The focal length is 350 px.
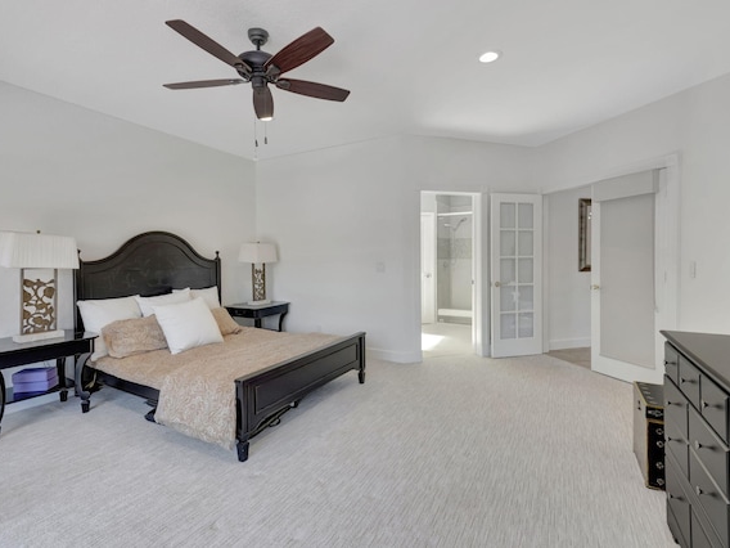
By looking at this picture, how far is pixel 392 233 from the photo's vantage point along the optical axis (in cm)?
434

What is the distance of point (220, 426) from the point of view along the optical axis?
2128 millimetres

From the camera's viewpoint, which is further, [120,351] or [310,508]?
[120,351]

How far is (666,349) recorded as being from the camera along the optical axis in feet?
5.71

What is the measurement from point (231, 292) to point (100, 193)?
198 cm

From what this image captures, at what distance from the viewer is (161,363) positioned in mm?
2699

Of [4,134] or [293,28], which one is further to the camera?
[4,134]

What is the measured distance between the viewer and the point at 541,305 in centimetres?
468

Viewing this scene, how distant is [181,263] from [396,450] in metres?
3.28

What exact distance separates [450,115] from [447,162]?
31.8 inches

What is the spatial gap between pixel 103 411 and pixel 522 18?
4267 millimetres

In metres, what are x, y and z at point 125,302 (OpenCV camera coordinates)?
(-2.36, 0.28, 3.33)

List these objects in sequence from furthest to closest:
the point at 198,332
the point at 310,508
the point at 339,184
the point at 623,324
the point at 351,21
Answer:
the point at 339,184 > the point at 623,324 > the point at 198,332 > the point at 351,21 > the point at 310,508

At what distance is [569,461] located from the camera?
2222 mm

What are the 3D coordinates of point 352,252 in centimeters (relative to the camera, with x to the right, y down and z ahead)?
(-18, -28, 462)

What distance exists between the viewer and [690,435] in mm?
1400

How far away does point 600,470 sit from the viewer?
2.13 meters

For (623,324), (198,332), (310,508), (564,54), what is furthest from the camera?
(623,324)

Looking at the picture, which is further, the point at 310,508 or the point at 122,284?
the point at 122,284

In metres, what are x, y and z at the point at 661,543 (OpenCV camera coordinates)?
(1.31, 1.19, 1.60)

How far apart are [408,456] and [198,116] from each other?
365 centimetres

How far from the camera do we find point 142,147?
3.75 meters

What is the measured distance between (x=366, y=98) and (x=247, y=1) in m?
1.44
